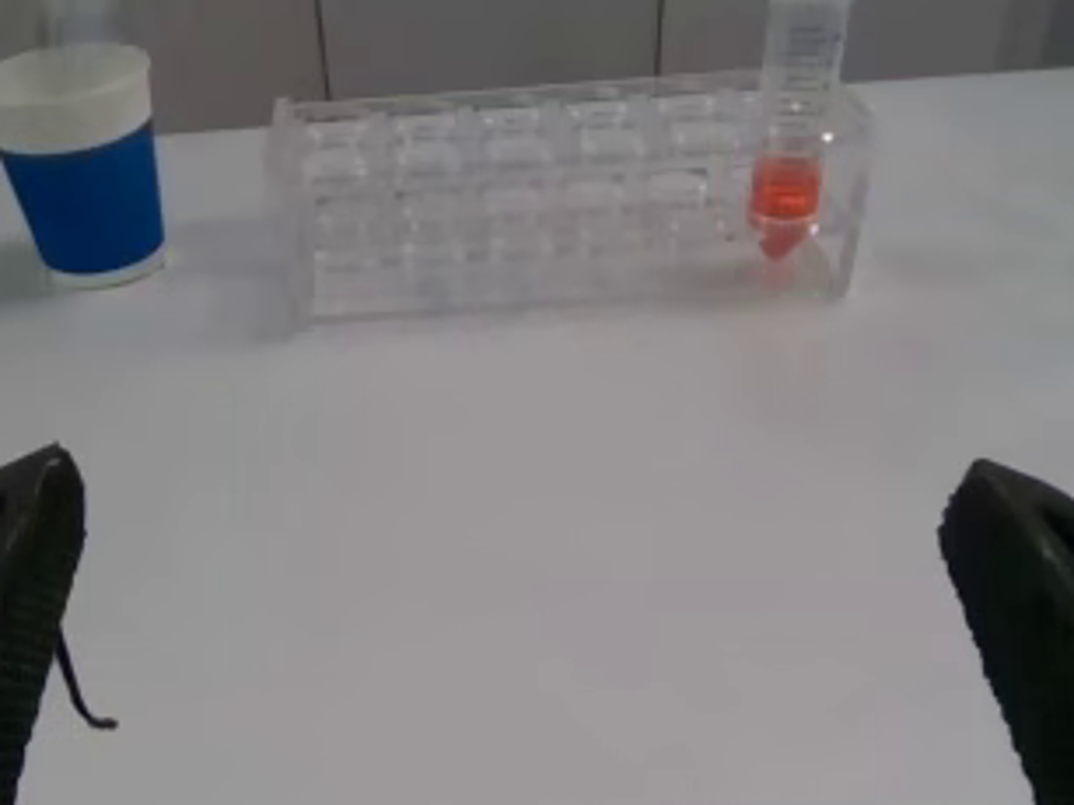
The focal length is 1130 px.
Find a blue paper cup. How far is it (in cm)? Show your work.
Location: (64, 103)
Edge pixels: (56, 46), (77, 286)
Size in pixels = sqrt((77 - 56)^2 + (286 - 46)^2) = 241 px
Physical size ≈ 10.9 cm
Depth = focal length * physical size / size in pixels = 1130 * 10.9 / 241 = 51.1 cm
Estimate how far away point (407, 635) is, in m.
0.344
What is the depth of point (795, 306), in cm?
46.9
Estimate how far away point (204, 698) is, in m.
0.331
